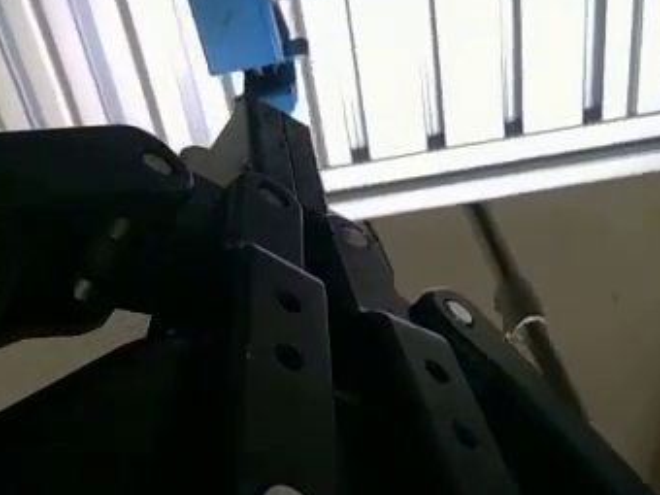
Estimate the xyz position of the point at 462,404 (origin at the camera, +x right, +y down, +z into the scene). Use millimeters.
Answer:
(15, 18, 92)

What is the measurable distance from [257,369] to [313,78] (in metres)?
0.31

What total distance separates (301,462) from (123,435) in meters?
0.02

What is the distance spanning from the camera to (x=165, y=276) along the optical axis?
0.11 meters

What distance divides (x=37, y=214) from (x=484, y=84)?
323 millimetres

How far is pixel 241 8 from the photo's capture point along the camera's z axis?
0.19m

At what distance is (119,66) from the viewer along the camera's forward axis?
0.36 m

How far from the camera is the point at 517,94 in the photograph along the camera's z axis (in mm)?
389

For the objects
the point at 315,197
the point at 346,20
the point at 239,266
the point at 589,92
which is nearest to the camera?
the point at 239,266

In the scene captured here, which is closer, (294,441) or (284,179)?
(294,441)

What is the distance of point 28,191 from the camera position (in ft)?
0.29

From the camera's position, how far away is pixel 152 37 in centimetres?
35.2

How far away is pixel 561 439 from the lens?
0.333ft

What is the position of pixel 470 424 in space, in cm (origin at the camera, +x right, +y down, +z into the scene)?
(1.5, 1.9, 8.9)

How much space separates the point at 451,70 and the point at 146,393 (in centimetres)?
32.3

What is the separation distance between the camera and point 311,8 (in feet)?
1.15

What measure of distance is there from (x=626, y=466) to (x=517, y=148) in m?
0.32

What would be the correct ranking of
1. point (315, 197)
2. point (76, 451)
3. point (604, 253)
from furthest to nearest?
point (604, 253), point (315, 197), point (76, 451)

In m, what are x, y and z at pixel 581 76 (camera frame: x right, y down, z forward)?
(0.122, -0.084, 0.384)

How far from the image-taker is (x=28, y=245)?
9.1 centimetres

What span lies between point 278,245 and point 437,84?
0.29 m

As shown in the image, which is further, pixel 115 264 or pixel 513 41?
pixel 513 41

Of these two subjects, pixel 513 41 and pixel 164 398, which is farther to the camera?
pixel 513 41
